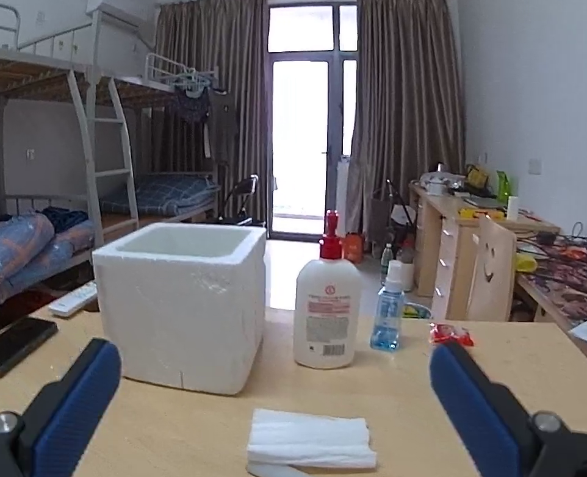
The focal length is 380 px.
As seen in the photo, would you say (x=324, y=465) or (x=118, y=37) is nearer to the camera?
(x=324, y=465)

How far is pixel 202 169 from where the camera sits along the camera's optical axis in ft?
12.736

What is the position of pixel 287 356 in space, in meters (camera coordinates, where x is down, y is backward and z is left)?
(0.159, -0.489, 0.007)

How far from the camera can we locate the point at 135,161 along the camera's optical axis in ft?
12.380

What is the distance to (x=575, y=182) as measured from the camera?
1.328m

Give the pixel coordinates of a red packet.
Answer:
(452, 335)

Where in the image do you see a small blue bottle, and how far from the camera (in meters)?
(388, 314), 0.498 meters

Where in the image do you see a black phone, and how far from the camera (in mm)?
(21,344), 414 mm

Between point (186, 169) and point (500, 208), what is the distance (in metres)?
3.156

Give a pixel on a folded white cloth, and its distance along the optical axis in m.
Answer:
[310, 439], 0.319 m

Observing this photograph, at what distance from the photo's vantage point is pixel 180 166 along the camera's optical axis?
154.71 inches

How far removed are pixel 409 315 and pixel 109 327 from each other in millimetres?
1560

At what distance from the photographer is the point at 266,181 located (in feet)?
12.729

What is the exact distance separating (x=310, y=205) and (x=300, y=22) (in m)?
2.029

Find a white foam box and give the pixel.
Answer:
[182, 308]

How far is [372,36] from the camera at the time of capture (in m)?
3.303

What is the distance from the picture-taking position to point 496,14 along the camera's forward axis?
2096 millimetres

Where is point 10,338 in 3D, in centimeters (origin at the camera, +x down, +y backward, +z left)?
(15.0, -42.2, 41.4)

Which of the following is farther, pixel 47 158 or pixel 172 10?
pixel 172 10

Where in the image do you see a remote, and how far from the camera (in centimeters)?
[72, 299], 57.0 centimeters

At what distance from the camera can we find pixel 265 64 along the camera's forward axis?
11.791ft

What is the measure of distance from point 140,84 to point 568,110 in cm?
258.8

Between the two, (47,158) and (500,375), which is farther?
(47,158)
